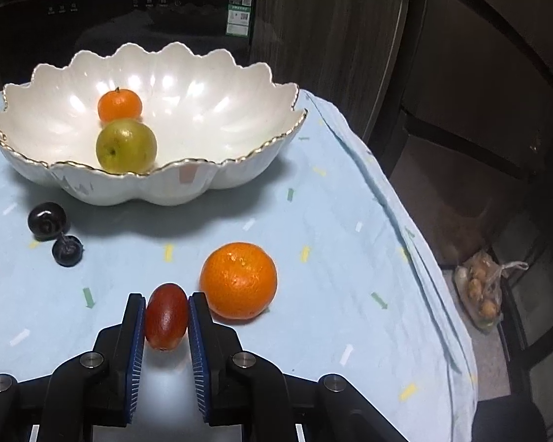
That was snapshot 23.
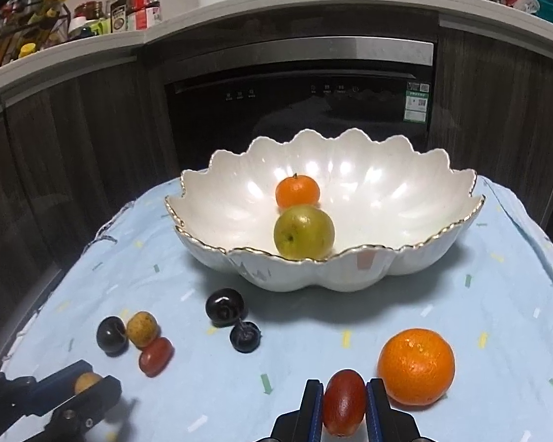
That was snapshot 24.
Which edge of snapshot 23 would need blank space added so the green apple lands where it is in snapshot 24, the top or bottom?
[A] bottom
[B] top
B
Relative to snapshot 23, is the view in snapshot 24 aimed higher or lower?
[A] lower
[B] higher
B
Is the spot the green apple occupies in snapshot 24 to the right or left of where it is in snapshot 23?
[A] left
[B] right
B
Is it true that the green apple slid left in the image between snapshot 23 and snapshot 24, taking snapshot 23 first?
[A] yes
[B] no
B
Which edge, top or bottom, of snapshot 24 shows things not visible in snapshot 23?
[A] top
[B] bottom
A
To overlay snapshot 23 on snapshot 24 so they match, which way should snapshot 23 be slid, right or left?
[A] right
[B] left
A
